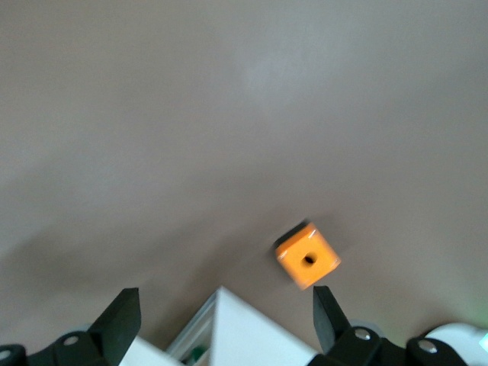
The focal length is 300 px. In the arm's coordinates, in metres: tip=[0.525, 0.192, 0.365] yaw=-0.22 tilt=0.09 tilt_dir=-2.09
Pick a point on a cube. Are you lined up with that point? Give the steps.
Cube: at (307, 258)
Where the gripper would land: (243, 176)
Error right in the picture ≈ 0.111 m
Error up in the picture ≈ -0.137 m
Picture right, in the arm's axes = (cos(yaw), sin(yaw)) = (cos(-0.22), sin(-0.22)) = (0.976, -0.218)
Picture up, in the arm's axes = (-sin(yaw), cos(yaw)) = (0.218, 0.976)
Move = error right × picture right + error up × picture up = 0.111 × (0.976, -0.218) + (-0.137) × (0.218, 0.976) = (0.078, -0.158) m
New position = tip + move = (0.525, 0.192) + (0.078, -0.158) = (0.603, 0.034) m
Distance to move = √(0.078² + (-0.158)²) = 0.176 m
Lined up (within 0.02 m)? 0.176 ≥ 0.02, so no
